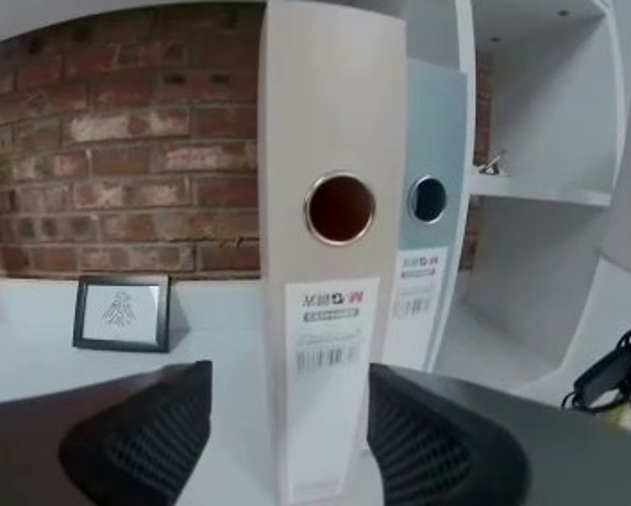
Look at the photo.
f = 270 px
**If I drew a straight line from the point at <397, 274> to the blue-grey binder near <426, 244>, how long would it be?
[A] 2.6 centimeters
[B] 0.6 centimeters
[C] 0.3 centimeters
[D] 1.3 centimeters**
A

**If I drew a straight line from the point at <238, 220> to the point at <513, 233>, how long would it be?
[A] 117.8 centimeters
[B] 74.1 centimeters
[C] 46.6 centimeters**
C

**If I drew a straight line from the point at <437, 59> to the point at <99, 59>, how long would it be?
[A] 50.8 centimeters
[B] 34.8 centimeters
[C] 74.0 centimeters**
A

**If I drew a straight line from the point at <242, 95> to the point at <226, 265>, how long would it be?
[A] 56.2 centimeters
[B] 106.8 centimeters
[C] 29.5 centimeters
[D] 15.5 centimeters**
C

